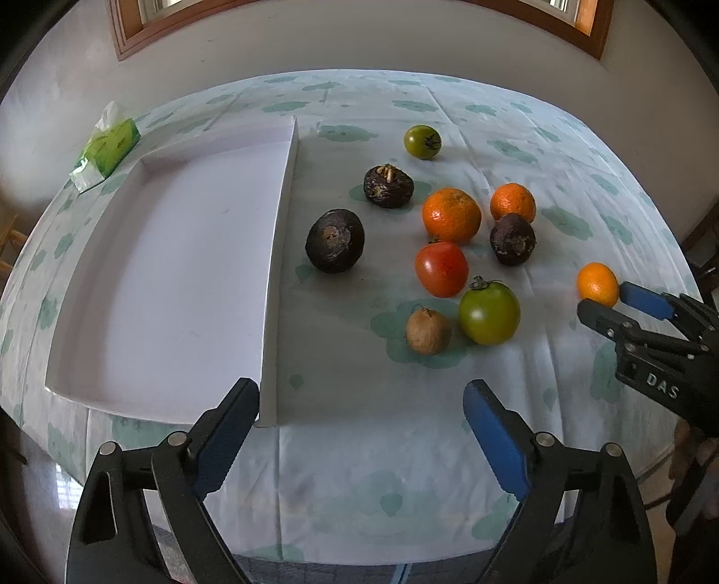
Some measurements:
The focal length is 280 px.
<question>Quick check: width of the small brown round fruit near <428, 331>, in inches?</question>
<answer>1.0</answer>
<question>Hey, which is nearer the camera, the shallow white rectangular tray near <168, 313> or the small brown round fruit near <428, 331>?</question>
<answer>small brown round fruit</answer>
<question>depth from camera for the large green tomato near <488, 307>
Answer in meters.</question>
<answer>0.135</answer>
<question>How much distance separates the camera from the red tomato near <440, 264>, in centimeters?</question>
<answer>15.2</answer>
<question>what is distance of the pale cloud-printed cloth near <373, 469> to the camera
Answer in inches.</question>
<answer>4.9</answer>
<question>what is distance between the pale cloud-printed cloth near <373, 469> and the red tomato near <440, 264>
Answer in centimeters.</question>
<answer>11.7</answer>
